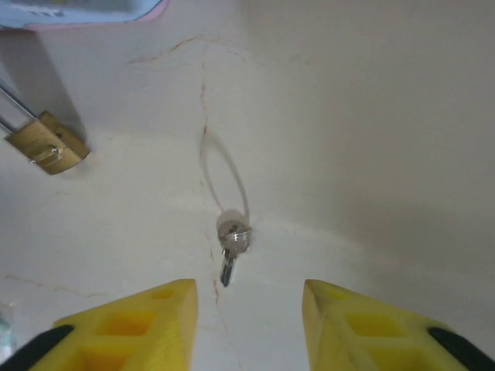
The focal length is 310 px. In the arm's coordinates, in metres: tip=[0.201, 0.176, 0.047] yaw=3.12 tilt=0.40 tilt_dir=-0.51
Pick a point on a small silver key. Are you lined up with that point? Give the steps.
Small silver key: at (234, 233)
Spot straight below the gripper: (280, 244)
Error right in the picture ≈ -0.020 m
Error up in the picture ≈ 0.001 m
Picture right, in the arm's axes = (cos(yaw), sin(yaw)) = (cos(3.12), sin(3.12)) = (-1.000, 0.022)
Picture up, in the arm's axes = (-sin(yaw), cos(yaw)) = (-0.022, -1.000)
Move = error right · picture right + error up · picture up = -0.020 · (-1.000, 0.022) + 0.001 · (-0.022, -1.000) = (0.020, -0.001) m
Goal = tip + move = (0.201, 0.176) + (0.020, -0.001) = (0.221, 0.175) m
Length of the move = √(0.020² + (-0.001)²) = 0.02002 m
Lined up (within 0.02 m)? 0.02002 ≥ 0.02, so no
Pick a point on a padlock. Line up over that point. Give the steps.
Padlock: at (45, 141)
Spot straight below the gripper: (280, 244)
Error right in the picture ≈ -0.104 m
Error up in the picture ≈ 0.040 m
Picture right, in the arm's axes = (cos(yaw), sin(yaw)) = (cos(3.12), sin(3.12)) = (-1.000, 0.022)
Picture up, in the arm's axes = (-sin(yaw), cos(yaw)) = (-0.022, -1.000)
Move = error right · picture right + error up · picture up = -0.104 · (-1.000, 0.022) + 0.040 · (-0.022, -1.000) = (0.103, -0.042) m
Goal = tip + move = (0.201, 0.176) + (0.103, -0.042) = (0.304, 0.134) m
Length of the move = √(0.103² + (-0.042)²) = 0.111 m
Already lined up (within 0.02 m)? 0.111 ≥ 0.02, so no
